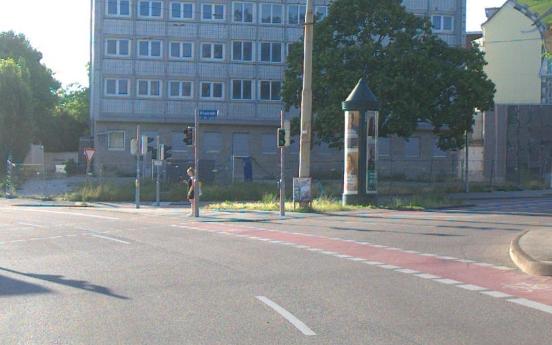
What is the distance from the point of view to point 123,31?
66.4 meters

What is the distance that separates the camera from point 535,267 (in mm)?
13893

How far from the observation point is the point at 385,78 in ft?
165

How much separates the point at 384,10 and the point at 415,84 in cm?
615

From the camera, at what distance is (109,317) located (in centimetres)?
995

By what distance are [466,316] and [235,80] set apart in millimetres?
60693

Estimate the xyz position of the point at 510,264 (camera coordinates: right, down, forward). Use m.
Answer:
(3.70, 1.38, 14.89)

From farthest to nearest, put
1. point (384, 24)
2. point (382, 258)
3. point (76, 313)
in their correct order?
point (384, 24), point (382, 258), point (76, 313)

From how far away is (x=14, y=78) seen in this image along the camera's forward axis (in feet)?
218

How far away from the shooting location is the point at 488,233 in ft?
73.5

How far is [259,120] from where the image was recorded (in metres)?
68.2

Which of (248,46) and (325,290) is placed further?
(248,46)

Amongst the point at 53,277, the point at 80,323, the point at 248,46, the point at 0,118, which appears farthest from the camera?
the point at 248,46

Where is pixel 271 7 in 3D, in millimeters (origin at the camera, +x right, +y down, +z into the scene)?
(-337, -11660, 69054)

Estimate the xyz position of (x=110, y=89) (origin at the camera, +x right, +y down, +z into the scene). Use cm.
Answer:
(-1188, -570, 6649)

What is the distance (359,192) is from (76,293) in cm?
2912

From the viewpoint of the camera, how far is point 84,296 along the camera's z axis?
38.0ft

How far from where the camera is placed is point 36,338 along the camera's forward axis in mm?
8624

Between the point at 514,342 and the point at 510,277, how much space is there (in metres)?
5.16

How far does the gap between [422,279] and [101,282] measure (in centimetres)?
455

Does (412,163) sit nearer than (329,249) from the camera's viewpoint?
No

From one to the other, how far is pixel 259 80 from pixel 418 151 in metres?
13.3

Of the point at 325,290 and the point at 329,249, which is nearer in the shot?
the point at 325,290
